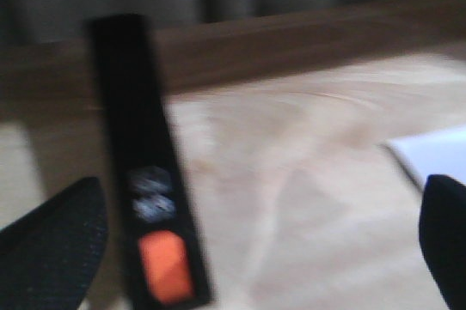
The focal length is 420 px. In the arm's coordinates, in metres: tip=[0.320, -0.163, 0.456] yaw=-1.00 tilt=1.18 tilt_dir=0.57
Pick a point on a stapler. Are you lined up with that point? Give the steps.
Stapler: at (147, 169)
Spot straight below the gripper: below the image
Offset right in the image ≈ -0.053 m
Offset up in the image ≈ 0.053 m
Image right, in the arm's axes = (cos(yaw), sin(yaw)) = (cos(-1.00), sin(-1.00)) = (0.540, -0.841)
Image up, in the arm's axes = (-sin(yaw), cos(yaw)) = (0.841, 0.540)
Move = offset right × image right + offset up × image up = -0.053 × (0.540, -0.841) + 0.053 × (0.841, 0.540) = (0.016, 0.073) m
Target = tip + move = (0.320, -0.163) + (0.016, 0.073) = (0.336, -0.090) m
Length of the move = √(0.016² + 0.073²) = 0.075 m
Lined up (within 0.02 m)? 0.075 ≥ 0.02, so no
